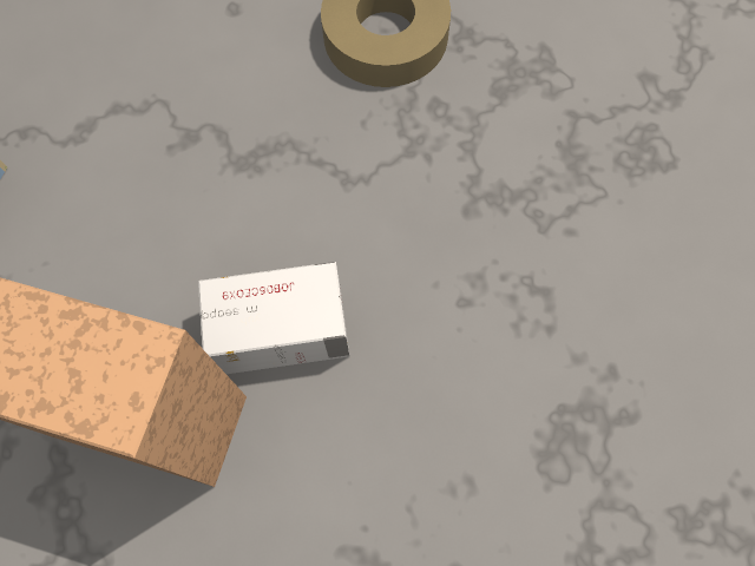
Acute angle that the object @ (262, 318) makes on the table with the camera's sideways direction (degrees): 8
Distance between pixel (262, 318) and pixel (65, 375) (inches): 4
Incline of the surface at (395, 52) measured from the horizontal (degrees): 0
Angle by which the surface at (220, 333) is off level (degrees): 0
